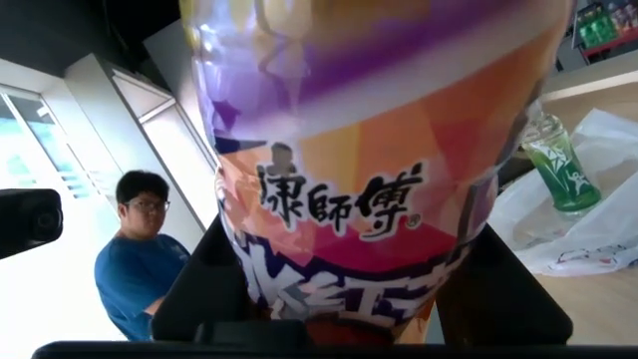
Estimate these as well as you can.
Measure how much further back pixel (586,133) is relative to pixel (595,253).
about 0.141 metres

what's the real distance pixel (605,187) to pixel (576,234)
about 0.179 metres

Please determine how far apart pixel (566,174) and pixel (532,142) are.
about 0.074 metres

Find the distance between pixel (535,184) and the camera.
about 0.570 metres

